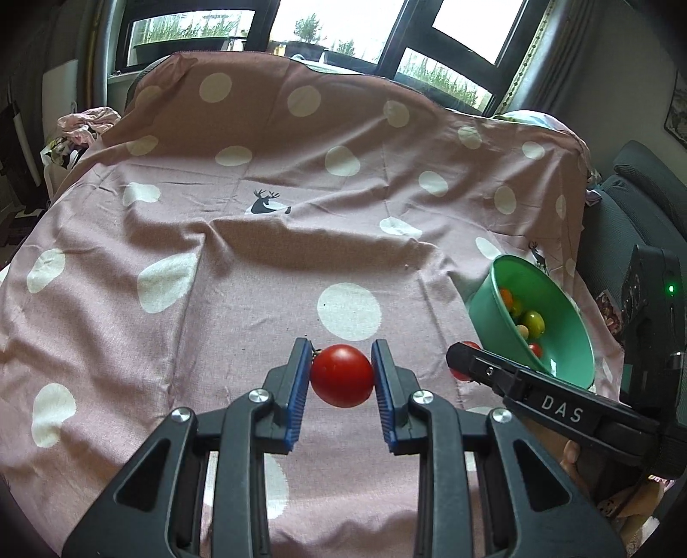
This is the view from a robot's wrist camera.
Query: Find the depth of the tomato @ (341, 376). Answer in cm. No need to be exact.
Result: Roughly 10 cm
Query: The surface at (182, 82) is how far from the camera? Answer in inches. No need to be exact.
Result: Roughly 13 in
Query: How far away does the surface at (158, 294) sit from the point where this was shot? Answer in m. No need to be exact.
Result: Roughly 0.19 m
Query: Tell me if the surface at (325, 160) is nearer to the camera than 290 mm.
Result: No
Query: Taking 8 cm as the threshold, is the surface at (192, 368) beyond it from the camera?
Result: Yes
